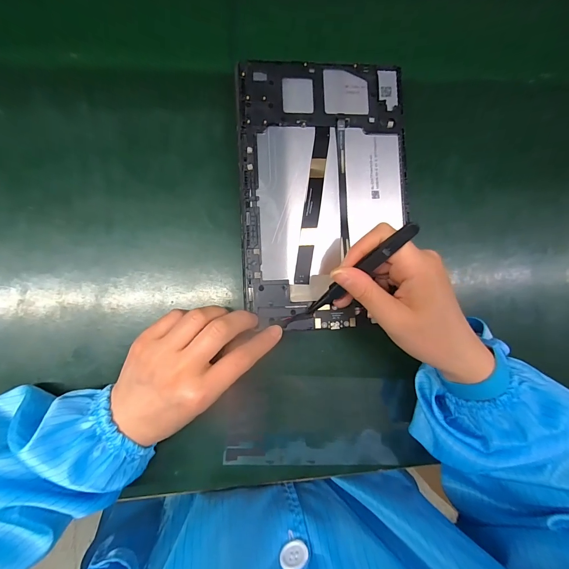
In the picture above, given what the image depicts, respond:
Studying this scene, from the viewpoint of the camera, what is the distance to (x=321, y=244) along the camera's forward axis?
281 mm

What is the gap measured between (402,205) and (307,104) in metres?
0.128

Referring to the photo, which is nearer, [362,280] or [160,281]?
[362,280]

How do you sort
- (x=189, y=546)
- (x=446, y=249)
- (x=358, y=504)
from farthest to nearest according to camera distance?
1. (x=446, y=249)
2. (x=358, y=504)
3. (x=189, y=546)

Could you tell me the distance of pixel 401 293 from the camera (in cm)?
22.6

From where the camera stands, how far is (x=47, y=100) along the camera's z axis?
0.284m

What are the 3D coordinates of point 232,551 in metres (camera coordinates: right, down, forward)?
(-0.036, 0.184, 0.214)

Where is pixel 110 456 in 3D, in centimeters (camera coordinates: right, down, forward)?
(-12.7, 12.6, 22.7)

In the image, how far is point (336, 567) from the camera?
208 millimetres

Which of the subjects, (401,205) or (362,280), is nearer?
(362,280)

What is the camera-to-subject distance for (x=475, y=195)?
0.333 meters

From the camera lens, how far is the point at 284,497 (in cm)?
26.6

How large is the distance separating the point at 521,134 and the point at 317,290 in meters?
0.298

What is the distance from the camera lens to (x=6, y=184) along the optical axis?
0.911ft

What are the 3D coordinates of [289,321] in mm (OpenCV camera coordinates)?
(4, 33, 273)

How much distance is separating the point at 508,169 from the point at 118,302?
0.427 metres

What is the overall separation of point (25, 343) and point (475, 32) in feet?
1.767

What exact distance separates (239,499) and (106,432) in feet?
0.402

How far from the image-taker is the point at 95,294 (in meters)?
0.281

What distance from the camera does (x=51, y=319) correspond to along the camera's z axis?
0.902ft

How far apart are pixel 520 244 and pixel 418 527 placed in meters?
0.287

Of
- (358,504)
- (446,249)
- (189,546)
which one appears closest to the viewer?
(189,546)

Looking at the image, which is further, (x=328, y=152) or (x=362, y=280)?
(x=328, y=152)
